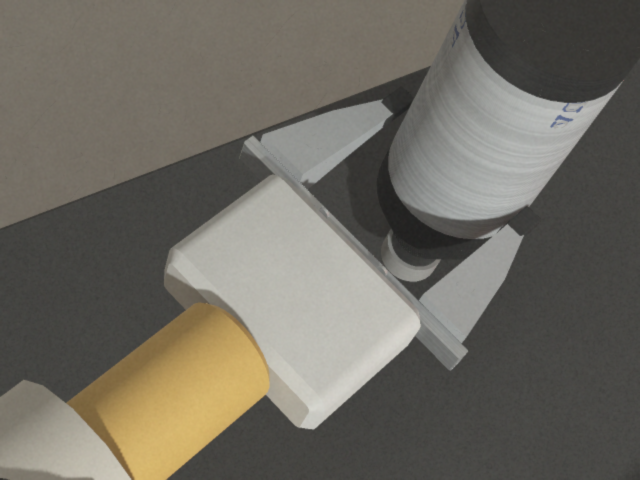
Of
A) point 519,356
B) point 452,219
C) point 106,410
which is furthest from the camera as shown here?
point 519,356

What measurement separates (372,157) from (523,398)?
0.509 feet

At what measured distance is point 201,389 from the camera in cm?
45.2

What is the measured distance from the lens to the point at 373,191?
0.684 metres

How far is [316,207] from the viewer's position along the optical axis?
516 millimetres

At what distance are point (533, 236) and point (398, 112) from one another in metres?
0.153

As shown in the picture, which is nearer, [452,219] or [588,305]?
[452,219]

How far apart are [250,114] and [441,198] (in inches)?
39.04

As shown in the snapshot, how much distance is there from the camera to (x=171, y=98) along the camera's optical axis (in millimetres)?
1521

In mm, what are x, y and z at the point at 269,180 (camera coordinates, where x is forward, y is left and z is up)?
(509, 21, 24)

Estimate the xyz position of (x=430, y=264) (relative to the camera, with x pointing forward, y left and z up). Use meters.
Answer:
(0.631, -0.056, -0.012)

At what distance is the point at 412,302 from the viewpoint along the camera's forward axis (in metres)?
0.505

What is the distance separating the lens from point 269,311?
479mm

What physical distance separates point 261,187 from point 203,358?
0.084m

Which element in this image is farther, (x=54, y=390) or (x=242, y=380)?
(x=54, y=390)

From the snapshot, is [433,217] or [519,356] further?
[519,356]

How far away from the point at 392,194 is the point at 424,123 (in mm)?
54

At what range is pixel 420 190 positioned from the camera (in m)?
0.543

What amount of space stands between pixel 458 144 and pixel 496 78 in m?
0.046

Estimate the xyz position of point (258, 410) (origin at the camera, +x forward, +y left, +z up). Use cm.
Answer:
(65.4, 3.2, -9.0)

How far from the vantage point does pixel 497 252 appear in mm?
528

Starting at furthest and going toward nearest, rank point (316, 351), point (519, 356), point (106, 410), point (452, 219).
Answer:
point (519, 356) > point (452, 219) > point (316, 351) > point (106, 410)

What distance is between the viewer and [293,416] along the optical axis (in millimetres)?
484
